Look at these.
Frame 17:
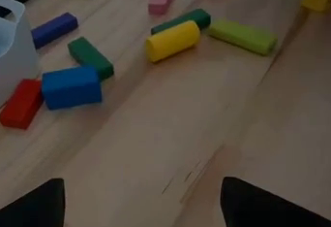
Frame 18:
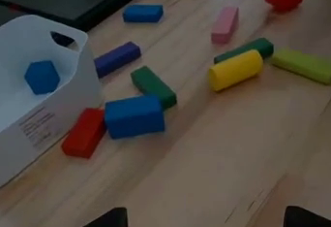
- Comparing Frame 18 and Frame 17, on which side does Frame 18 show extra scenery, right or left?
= left
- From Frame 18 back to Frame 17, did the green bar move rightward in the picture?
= no
